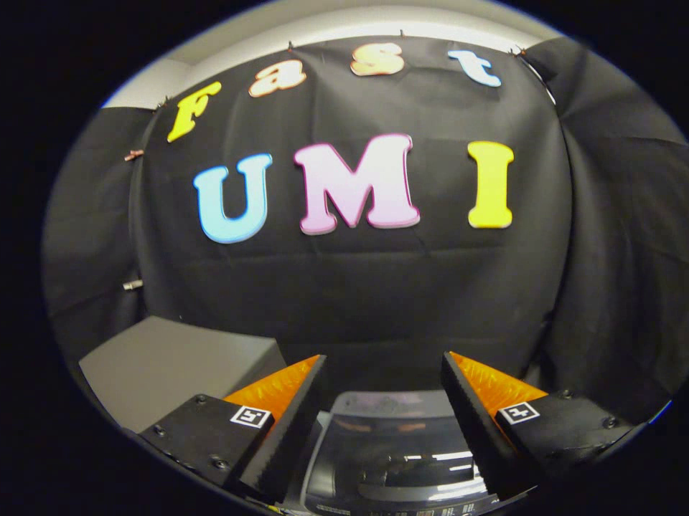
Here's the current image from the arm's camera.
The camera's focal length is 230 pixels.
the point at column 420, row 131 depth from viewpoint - 58.1 cm
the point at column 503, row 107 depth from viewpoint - 49.0 cm
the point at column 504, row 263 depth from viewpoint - 62.6 cm
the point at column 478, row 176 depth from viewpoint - 58.1 cm
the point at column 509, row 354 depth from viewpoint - 69.7 cm
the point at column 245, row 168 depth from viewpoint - 69.9 cm
